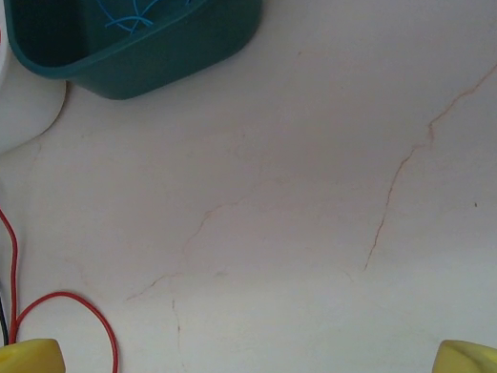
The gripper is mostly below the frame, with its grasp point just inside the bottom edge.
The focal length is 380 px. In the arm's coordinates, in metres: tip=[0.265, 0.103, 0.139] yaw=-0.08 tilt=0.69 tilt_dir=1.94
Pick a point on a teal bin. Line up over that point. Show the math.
Teal bin: at (121, 47)
Going straight down, the gripper lands at: (321, 316)
Error right in the image ≈ -0.094 m
Error up in the image ≈ 0.143 m
Image right, in the arm's axes = (cos(yaw), sin(yaw)) = (cos(-0.08), sin(-0.08)) = (0.997, -0.080)
Image up, in the arm's axes = (-sin(yaw), cos(yaw)) = (0.080, 0.997)
Move = error right × image right + error up × image up = -0.094 × (0.997, -0.080) + 0.143 × (0.080, 0.997) = (-0.082, 0.150) m
New position = tip + move = (0.265, 0.103) + (-0.082, 0.150) = (0.183, 0.253) m
Distance to move = √((-0.082)² + 0.150²) = 0.171 m
Lined up already (within 0.02 m)? 0.171 ≥ 0.02, so no
